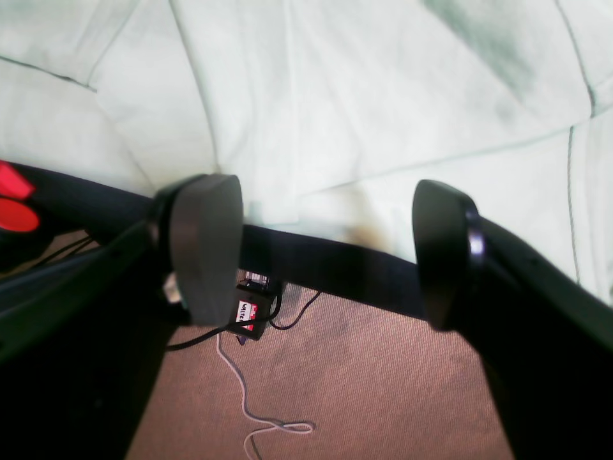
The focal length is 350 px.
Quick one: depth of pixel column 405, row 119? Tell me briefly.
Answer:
Maybe 0.14 m.
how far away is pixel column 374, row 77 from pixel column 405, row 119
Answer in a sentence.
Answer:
They're about 0.02 m apart.
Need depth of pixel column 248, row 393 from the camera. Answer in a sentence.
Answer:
It's roughly 1.06 m from the lens.
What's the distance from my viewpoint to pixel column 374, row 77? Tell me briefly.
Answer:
Roughly 0.14 m.
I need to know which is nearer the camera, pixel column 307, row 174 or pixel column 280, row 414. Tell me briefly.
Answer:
Pixel column 307, row 174, by the look of it.
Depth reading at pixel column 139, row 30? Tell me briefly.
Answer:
About 0.15 m from the camera.
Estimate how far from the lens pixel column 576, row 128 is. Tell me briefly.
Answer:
About 0.13 m.
